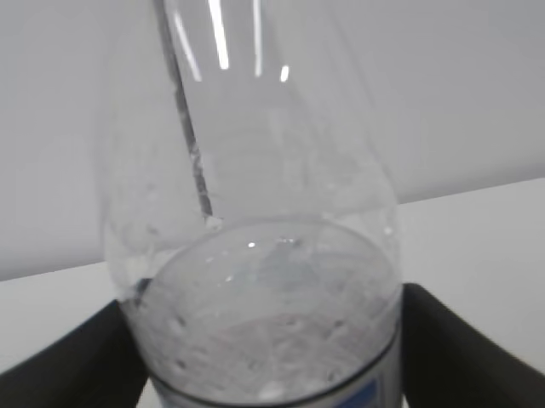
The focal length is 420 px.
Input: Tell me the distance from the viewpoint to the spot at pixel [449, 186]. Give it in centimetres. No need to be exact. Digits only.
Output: 38
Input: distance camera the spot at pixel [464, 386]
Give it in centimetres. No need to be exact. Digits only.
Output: 8
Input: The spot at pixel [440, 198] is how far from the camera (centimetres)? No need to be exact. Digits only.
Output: 36
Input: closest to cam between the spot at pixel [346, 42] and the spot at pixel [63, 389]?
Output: spot at pixel [63, 389]
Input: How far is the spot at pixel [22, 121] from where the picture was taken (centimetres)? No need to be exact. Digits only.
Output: 32
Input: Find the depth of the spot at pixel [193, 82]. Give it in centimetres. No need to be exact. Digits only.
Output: 32
